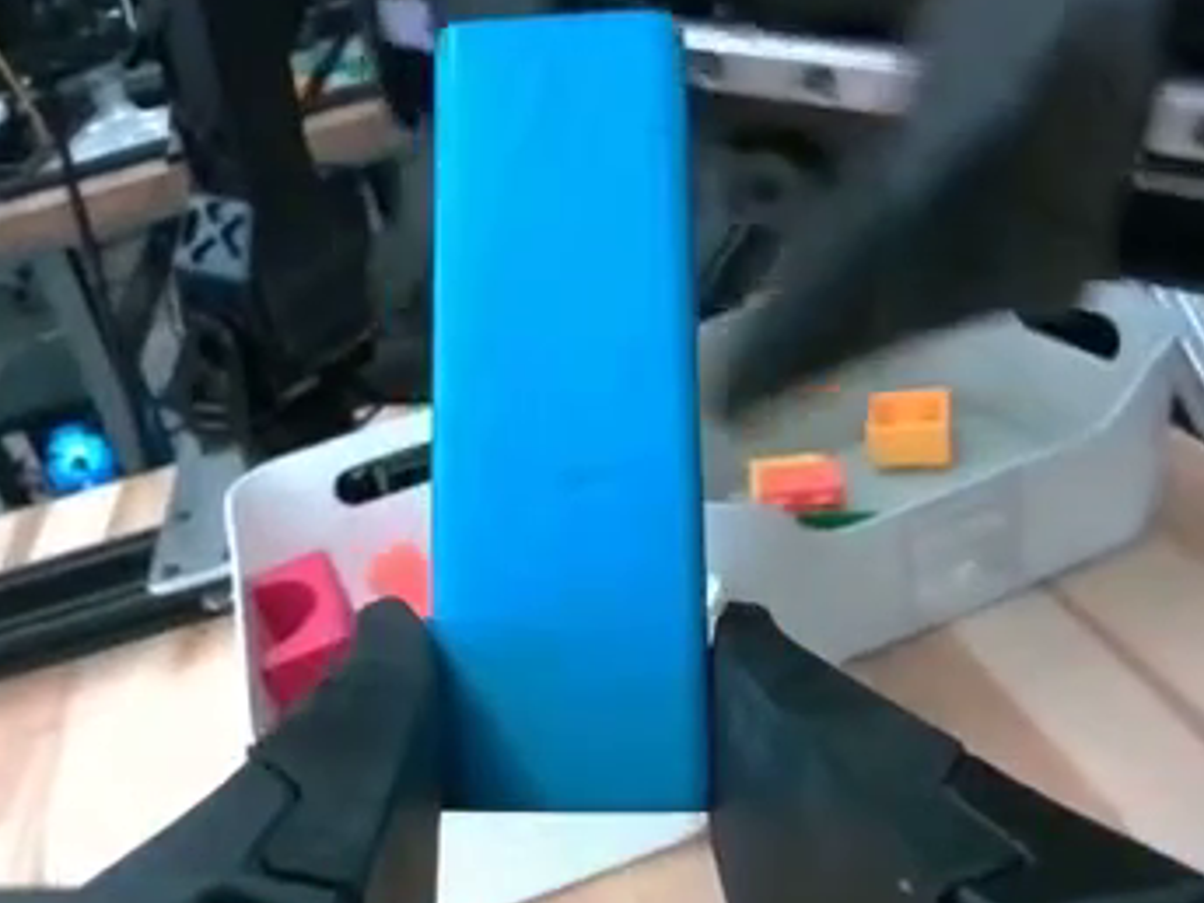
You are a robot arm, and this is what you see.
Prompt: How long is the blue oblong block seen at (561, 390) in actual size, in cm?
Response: 7.7 centimetres

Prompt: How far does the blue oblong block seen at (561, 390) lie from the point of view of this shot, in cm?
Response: 10.5 centimetres

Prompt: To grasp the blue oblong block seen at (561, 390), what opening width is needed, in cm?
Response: 2.4 centimetres

